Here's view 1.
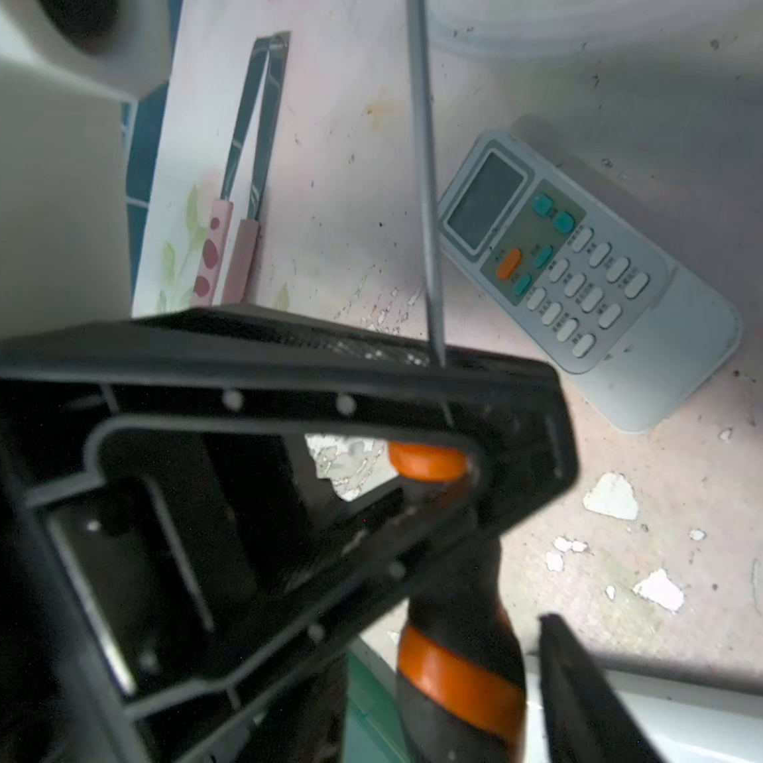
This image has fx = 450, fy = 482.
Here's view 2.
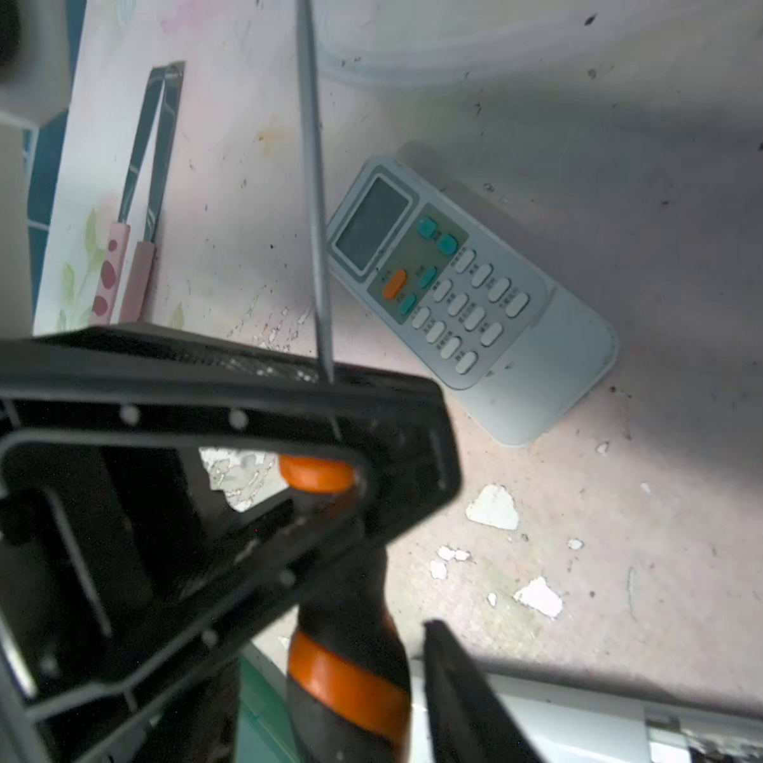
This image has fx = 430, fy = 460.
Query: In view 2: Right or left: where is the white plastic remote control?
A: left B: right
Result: B
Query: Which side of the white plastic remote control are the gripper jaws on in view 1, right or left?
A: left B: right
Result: A
